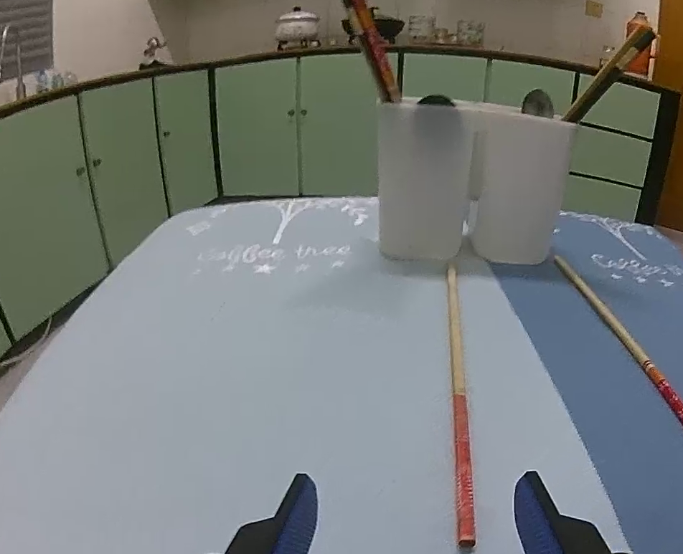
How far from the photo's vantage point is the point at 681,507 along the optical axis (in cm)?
12.6

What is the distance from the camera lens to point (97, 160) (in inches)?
55.38

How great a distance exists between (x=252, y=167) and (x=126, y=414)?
2105 mm

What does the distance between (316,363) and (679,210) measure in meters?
2.673

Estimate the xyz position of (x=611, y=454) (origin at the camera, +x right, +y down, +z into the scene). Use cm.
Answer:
(12.1, 7.7, 15.9)

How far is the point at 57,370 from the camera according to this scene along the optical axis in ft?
0.794

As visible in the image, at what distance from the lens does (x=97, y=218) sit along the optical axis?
4.765ft

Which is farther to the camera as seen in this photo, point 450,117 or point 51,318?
point 51,318

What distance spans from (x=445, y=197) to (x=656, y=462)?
0.758 ft

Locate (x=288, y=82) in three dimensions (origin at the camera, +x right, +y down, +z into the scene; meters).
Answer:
(-0.273, -0.920, 1.926)

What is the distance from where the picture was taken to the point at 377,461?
170mm

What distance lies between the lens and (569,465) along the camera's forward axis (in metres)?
0.157

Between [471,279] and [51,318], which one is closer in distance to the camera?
[471,279]

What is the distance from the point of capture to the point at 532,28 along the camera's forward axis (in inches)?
74.77

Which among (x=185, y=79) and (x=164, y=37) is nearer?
(x=185, y=79)

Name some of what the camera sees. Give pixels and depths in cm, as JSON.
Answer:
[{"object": "slim chopstick", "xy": [460, 411], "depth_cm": 18.6}]

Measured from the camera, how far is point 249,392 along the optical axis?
0.701ft

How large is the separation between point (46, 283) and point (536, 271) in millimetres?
1495
